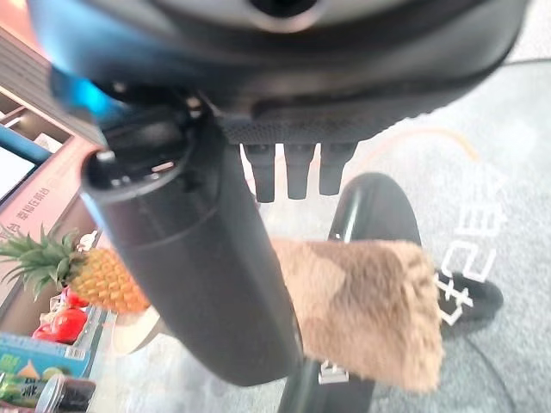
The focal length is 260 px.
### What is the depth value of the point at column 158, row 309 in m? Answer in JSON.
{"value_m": 0.067}

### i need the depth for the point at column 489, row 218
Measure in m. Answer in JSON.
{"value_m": 0.473}

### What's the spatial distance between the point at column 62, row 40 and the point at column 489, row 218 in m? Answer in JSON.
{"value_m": 0.608}

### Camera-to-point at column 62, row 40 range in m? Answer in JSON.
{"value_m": 0.042}

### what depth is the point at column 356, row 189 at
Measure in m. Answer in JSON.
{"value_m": 0.269}

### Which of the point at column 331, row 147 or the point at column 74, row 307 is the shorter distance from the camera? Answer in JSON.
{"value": "point at column 331, row 147"}

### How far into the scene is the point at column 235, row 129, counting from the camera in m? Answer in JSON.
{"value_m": 0.066}

